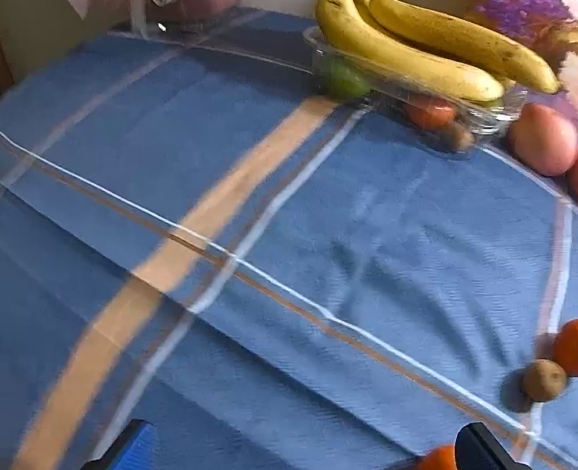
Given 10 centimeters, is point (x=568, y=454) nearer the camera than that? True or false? False.
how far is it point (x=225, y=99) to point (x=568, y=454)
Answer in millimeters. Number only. 366
